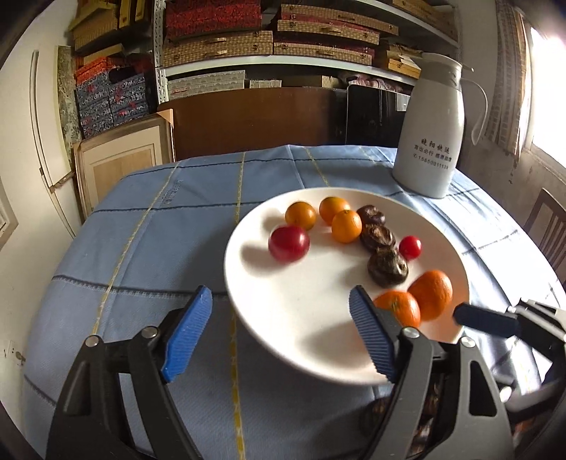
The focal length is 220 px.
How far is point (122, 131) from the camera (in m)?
0.79
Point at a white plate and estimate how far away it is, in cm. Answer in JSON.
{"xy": [293, 307], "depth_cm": 18.3}
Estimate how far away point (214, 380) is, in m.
0.14
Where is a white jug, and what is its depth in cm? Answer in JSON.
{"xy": [433, 125], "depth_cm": 29.0}
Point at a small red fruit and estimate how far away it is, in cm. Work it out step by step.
Location: (289, 241)
Opposite edges: (268, 244), (309, 244)
Apparent size = 309 - 268 = 41 px
Actual size ≈ 4.0 cm
Depth = focal length · actual size / apparent size = 220 · 4.0 / 41 = 21.5 cm
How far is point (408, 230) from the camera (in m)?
0.25
